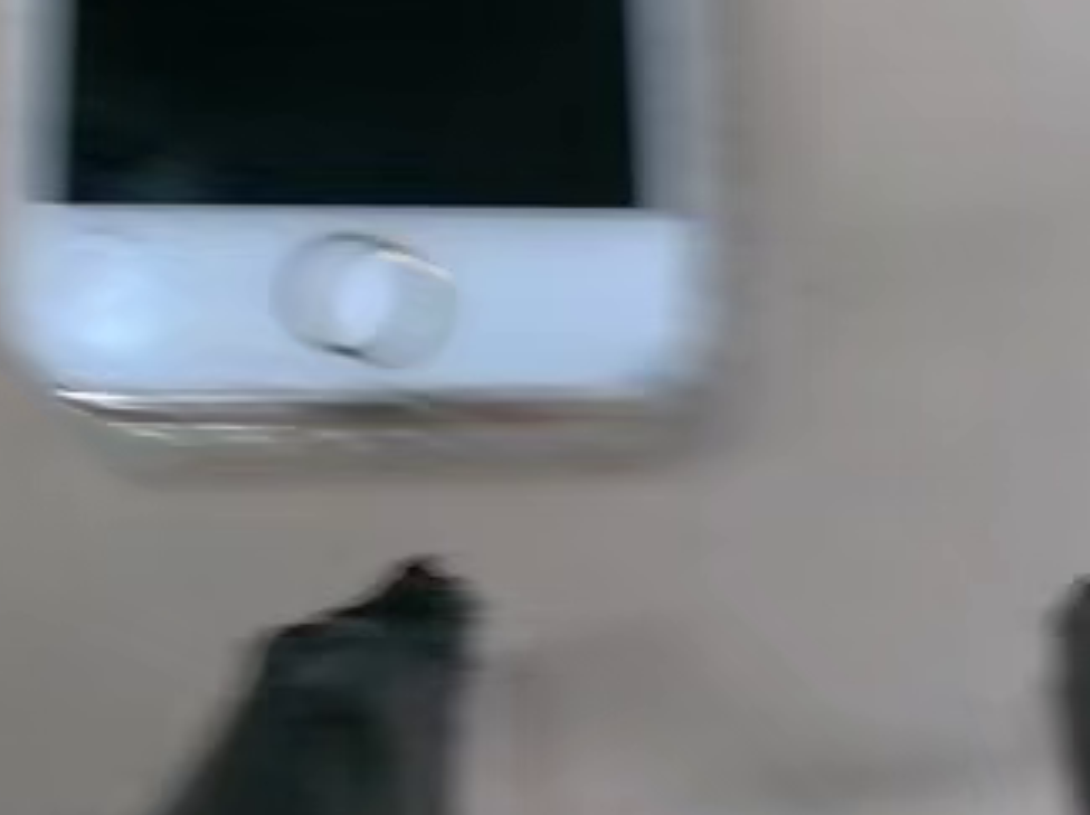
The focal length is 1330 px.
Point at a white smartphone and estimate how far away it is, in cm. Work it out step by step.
Location: (363, 169)
Opposite edges: (18, 85), (709, 85)
Apparent size = 709 - 18 = 691 px
Actual size ≈ 5.9 cm
Distance = focal length * actual size / apparent size = 1330 * 5.9 / 691 = 11.4 cm
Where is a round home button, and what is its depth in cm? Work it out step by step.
Location: (363, 296)
Opposite edges: (280, 275), (455, 323)
Apparent size = sqrt((455 - 280)^2 + (323 - 275)^2) = 181 px
Actual size ≈ 1.5 cm
Distance = focal length * actual size / apparent size = 1330 * 1.5 / 181 = 11.0 cm
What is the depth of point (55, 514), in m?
0.112
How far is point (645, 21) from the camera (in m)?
0.117
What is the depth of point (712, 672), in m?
0.112
